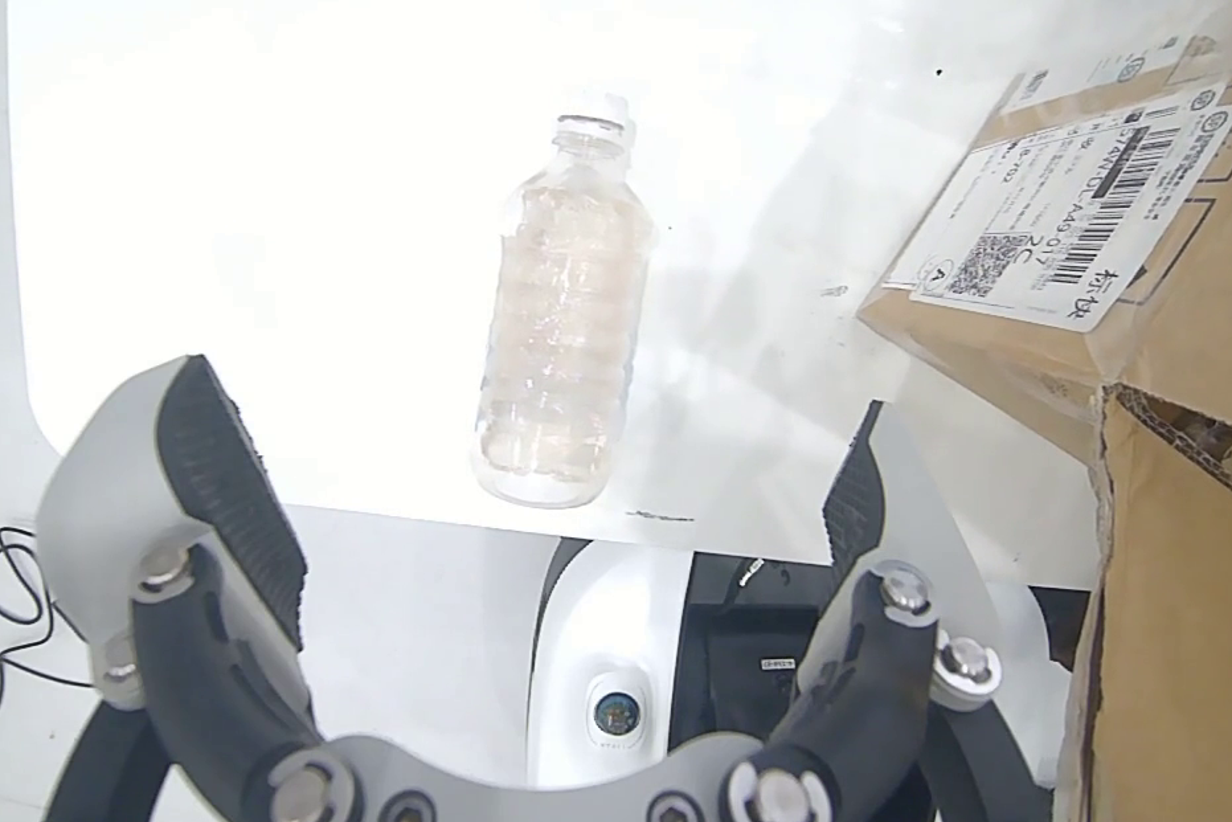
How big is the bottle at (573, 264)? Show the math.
Physical size ≈ 20.1 cm
Opposite edges: (532, 508), (603, 95)
Size in the image = √((603 − 532)² + (508 − 95)²) = 419 px
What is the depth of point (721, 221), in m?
0.309
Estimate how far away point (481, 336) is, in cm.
32.7
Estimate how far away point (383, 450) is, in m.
0.343
